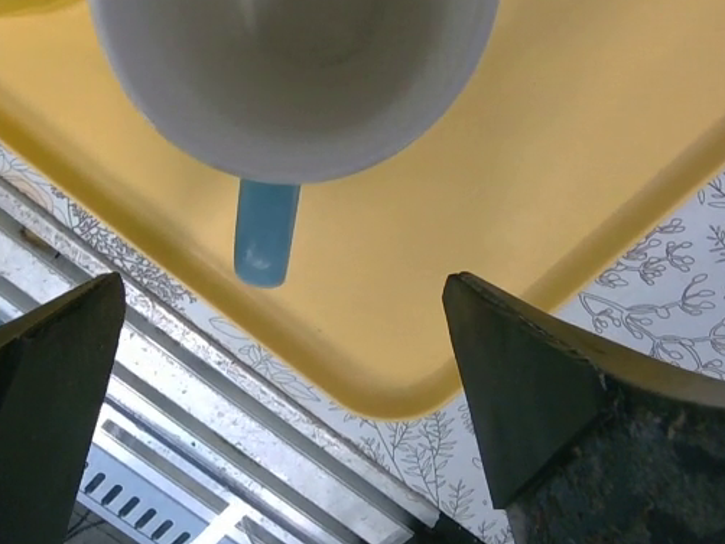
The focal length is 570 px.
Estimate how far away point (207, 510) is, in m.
0.292
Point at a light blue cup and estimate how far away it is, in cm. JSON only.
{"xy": [292, 15], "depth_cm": 19.1}
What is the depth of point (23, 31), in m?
0.221
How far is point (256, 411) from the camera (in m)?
0.270
